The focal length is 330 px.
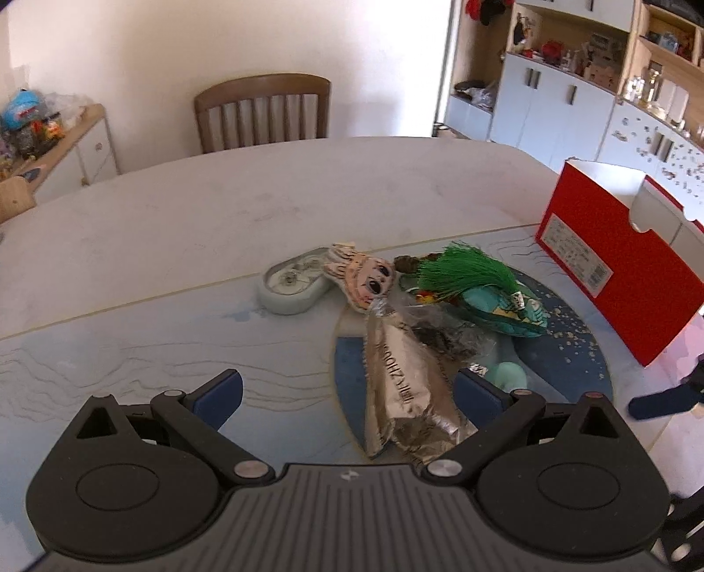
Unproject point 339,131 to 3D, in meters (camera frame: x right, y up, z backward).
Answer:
(-0.038, 0.626, -1.169)

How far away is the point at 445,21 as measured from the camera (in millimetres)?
927

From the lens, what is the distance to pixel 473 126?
8.068ft

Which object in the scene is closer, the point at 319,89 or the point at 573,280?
the point at 573,280

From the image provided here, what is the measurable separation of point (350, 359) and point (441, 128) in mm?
2982

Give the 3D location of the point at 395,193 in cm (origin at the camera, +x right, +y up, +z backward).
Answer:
(5.8, 12.3, -39.2)

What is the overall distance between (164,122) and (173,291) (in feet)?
3.155

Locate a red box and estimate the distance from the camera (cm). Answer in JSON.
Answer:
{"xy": [616, 273], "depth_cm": 24.6}

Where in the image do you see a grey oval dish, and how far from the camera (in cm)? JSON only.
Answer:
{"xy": [295, 286], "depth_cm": 25.3}

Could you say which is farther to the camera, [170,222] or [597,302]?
[170,222]

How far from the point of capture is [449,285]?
23.3 centimetres

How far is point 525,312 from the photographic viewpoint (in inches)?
8.41

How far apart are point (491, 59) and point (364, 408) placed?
130.25 inches

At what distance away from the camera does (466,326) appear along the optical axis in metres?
0.206

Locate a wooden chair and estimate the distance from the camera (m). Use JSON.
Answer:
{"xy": [263, 110], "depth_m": 0.954}

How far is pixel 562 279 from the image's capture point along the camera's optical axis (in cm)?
30.4

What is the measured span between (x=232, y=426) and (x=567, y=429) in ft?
0.602

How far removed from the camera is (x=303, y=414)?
0.197 m

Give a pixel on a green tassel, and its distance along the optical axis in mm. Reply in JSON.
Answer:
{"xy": [462, 273], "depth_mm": 231}

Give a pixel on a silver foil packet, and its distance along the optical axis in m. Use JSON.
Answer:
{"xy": [405, 387], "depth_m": 0.164}

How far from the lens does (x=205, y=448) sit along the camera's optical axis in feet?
0.213
